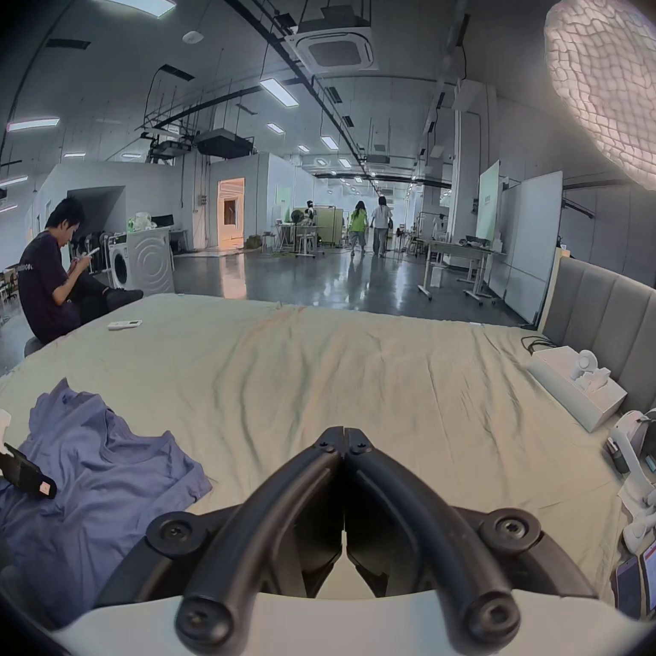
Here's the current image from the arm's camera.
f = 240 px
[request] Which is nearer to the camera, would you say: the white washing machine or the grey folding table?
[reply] The white washing machine
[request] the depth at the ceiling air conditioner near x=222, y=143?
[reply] About 485.7 cm
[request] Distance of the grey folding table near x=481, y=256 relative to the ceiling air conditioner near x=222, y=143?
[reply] About 686.1 cm
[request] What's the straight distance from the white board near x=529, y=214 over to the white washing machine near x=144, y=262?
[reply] About 455.7 cm
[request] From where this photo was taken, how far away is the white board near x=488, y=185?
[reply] About 313.8 cm
